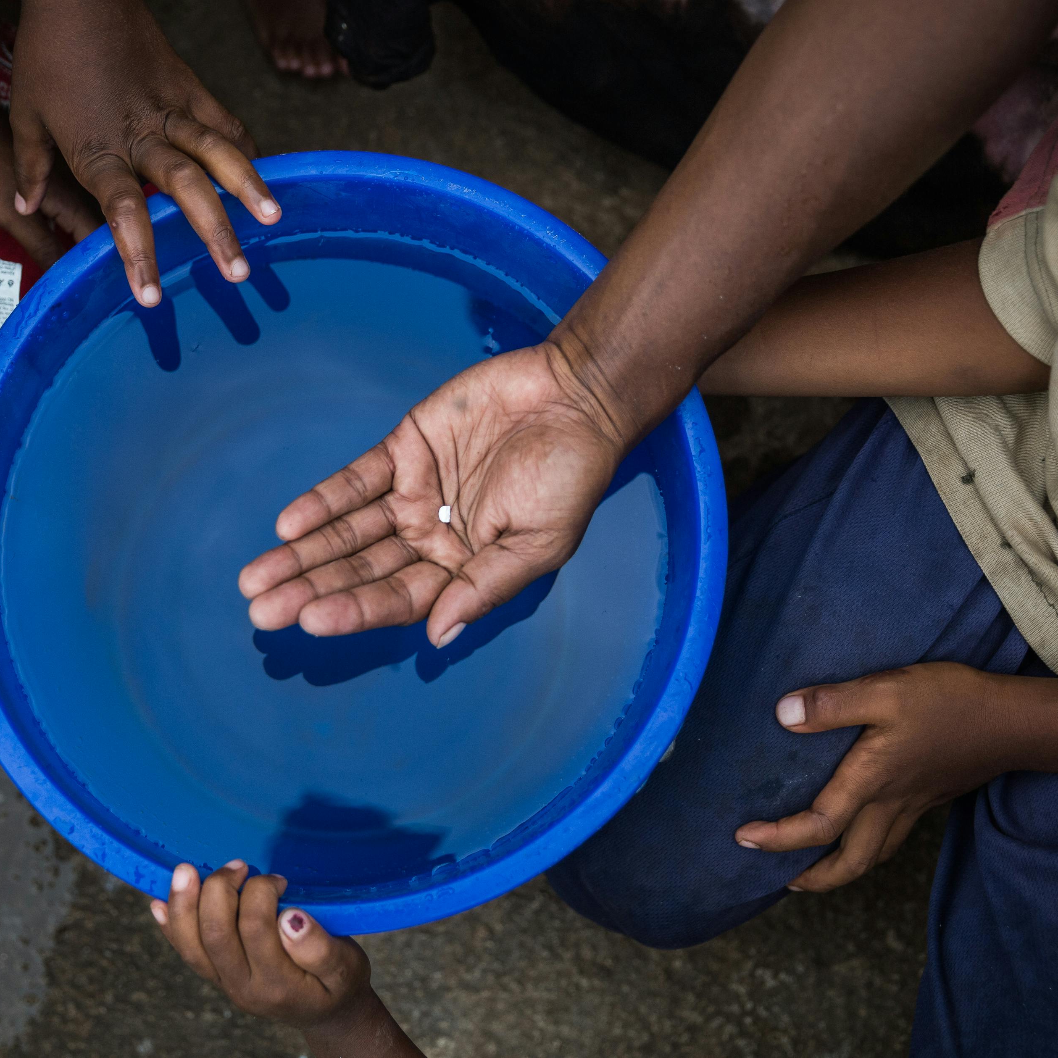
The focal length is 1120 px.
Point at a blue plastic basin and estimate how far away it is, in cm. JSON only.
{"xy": [201, 488], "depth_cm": 64.3}
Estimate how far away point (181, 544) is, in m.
0.634
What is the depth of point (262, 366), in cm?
65.2
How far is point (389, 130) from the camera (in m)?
0.803
